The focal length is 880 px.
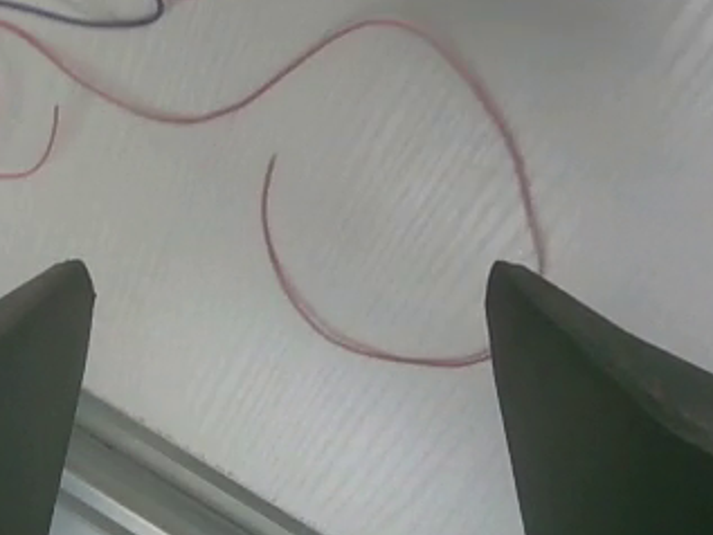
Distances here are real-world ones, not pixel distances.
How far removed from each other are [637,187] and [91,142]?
0.568 ft

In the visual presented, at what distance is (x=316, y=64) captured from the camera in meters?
0.26

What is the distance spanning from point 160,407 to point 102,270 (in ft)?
0.19

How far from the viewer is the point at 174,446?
13.11 inches

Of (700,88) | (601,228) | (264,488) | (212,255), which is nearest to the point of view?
(700,88)

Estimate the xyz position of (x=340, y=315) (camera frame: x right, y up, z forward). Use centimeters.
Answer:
(-0.6, -1.5, 29.5)

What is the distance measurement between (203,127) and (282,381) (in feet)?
0.31

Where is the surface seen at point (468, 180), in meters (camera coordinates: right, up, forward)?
(0.033, 0.027, 0.265)

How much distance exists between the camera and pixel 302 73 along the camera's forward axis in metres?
0.26

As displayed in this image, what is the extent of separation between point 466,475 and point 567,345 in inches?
8.17

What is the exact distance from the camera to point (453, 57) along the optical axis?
0.25 m

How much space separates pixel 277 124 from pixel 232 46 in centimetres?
2.8

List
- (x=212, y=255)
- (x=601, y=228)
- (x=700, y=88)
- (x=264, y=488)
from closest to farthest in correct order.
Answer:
1. (x=700, y=88)
2. (x=601, y=228)
3. (x=212, y=255)
4. (x=264, y=488)

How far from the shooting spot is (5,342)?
0.11m

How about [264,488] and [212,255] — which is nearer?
[212,255]

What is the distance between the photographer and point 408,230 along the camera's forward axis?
0.909 feet

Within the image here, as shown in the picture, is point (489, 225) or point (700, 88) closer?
point (700, 88)

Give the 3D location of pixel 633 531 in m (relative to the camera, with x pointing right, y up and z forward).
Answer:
(0.028, -0.026, 0.093)

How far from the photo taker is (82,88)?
0.921 ft

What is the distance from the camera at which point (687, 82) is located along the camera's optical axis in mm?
236

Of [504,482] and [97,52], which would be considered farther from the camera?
[504,482]

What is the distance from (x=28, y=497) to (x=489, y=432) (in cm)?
20.3

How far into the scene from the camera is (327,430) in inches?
12.41
